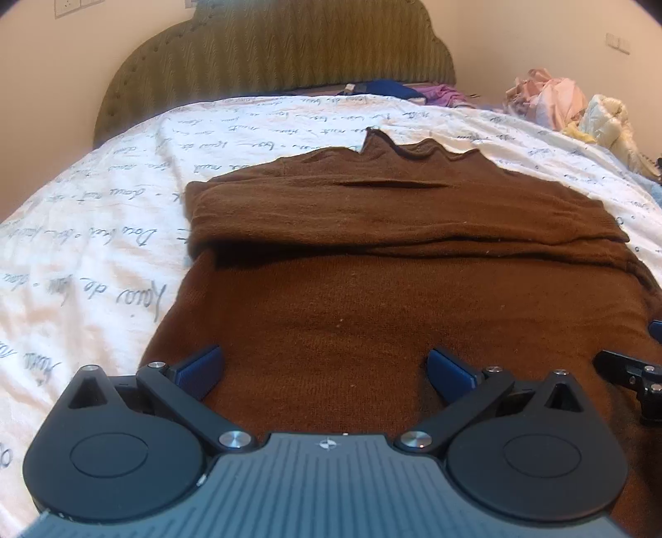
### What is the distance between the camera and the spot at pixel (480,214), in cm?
It's about 22.4 centimeters away.

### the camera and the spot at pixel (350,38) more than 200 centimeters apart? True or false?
False

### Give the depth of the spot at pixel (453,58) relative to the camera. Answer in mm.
The spot at pixel (453,58) sits about 1672 millimeters away.

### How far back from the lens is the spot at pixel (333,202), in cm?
22.8 centimeters.

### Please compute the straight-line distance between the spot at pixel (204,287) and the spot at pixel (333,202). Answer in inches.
Looks like 4.6 inches.

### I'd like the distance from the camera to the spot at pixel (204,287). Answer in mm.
Depth: 162 millimeters.

